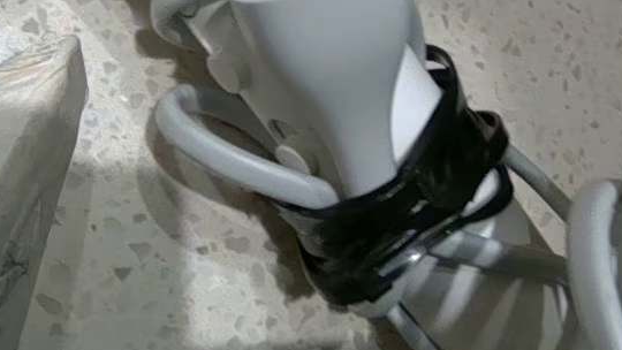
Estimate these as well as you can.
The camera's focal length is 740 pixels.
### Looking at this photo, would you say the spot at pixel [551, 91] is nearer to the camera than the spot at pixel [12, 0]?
No

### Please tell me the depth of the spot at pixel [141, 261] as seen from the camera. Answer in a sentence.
The depth of the spot at pixel [141, 261] is 15.7 centimetres.

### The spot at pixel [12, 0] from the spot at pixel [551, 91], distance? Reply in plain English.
Straight-line distance, the spot at pixel [12, 0] to the spot at pixel [551, 91]: 14.9 centimetres.

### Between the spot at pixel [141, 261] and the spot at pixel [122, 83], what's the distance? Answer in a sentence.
The segment joining the spot at pixel [141, 261] and the spot at pixel [122, 83] has a length of 3.9 centimetres.

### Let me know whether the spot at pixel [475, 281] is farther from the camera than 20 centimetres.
No

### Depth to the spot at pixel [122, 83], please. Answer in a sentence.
The estimated depth of the spot at pixel [122, 83] from the camera is 16.1 centimetres.

